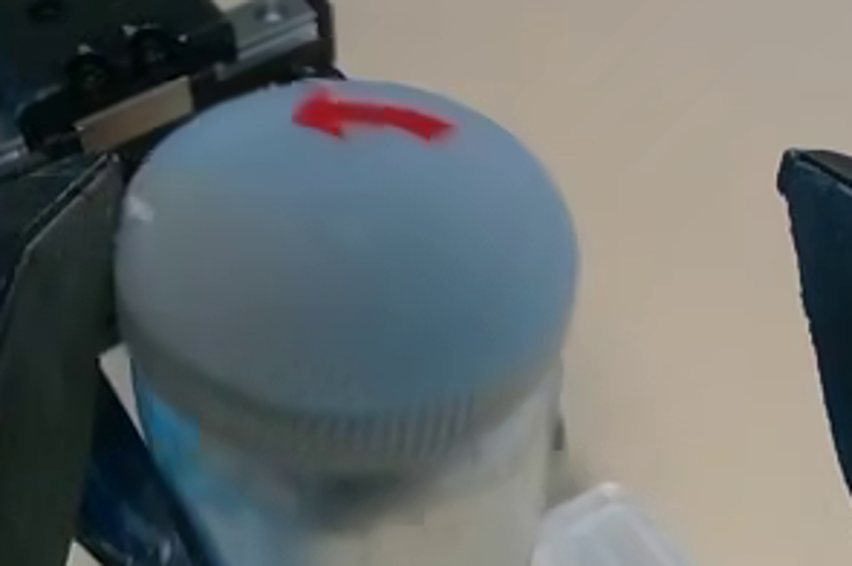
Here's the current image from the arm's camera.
Query: How far should the jaws open to grab the grey screw cap at 348,255 in inches? Number only.
Result: 2.1
